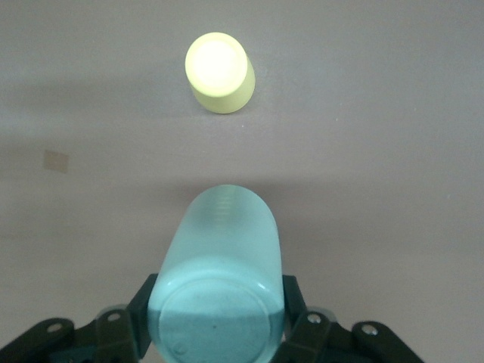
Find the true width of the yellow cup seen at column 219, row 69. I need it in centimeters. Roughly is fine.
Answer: 6
